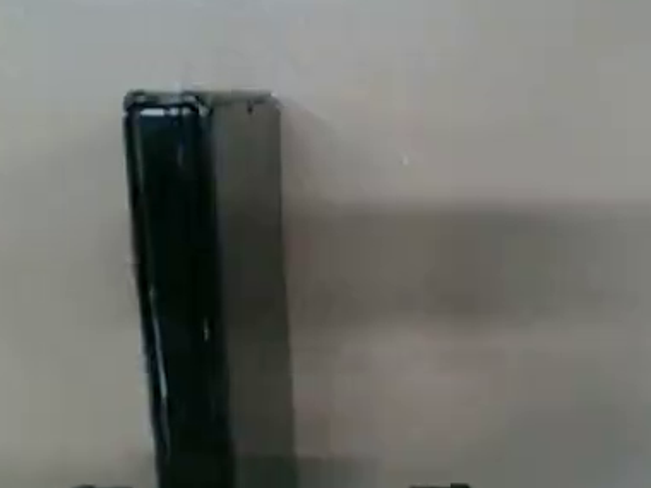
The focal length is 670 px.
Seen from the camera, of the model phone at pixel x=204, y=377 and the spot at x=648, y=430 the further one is the spot at x=648, y=430.
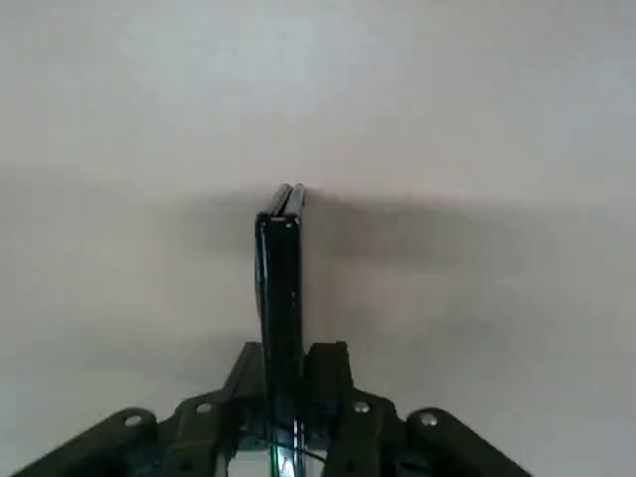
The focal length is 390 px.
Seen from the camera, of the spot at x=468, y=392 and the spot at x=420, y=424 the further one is the spot at x=468, y=392.
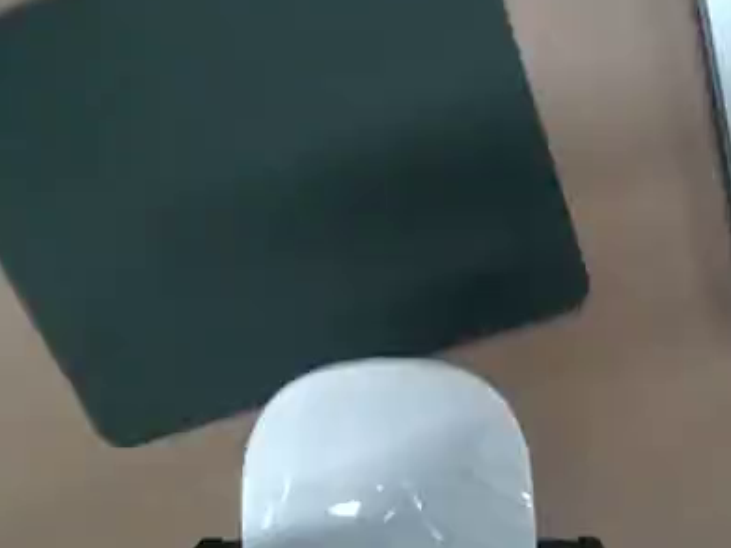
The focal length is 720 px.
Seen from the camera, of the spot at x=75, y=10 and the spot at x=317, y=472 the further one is the spot at x=75, y=10.
